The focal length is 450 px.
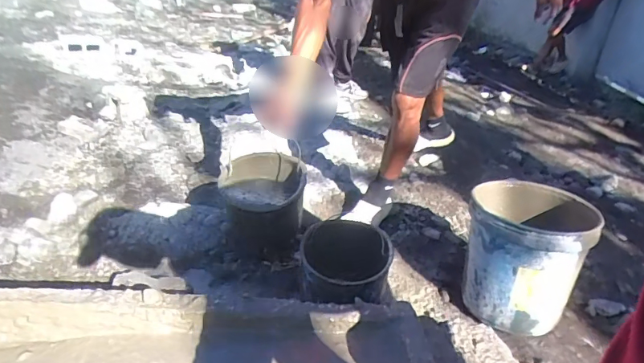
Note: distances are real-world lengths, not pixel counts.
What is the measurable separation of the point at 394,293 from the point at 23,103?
2066 millimetres

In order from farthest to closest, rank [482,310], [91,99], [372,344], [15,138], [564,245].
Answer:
[91,99] → [15,138] → [482,310] → [564,245] → [372,344]

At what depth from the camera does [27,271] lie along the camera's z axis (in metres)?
1.31

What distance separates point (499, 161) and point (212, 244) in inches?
71.03

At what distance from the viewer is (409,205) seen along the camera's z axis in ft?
6.07

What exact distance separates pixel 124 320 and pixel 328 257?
468 mm

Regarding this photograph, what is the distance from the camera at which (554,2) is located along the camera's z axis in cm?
142.7

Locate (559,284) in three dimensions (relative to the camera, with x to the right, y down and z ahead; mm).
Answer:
(596, 259, 1137)

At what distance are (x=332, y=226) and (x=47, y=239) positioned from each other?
90.1 cm

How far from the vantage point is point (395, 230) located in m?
1.66

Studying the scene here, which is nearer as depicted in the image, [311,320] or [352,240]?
[311,320]

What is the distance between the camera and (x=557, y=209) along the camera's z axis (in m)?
1.30

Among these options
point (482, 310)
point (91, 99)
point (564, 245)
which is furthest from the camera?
point (91, 99)

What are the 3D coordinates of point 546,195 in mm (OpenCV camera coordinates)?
(648, 41, 1307)

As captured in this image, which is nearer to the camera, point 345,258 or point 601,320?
point 345,258

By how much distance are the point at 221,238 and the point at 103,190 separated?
0.61 meters

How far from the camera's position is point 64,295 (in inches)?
33.47

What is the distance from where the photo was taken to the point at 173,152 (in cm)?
212.1

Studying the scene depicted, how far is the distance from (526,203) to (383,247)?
0.48 metres

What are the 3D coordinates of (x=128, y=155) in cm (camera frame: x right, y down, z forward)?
(-87.7, -11.8, 204.7)

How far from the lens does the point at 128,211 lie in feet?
5.24

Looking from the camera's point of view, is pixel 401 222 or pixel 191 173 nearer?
pixel 401 222

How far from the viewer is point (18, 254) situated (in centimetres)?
132.4
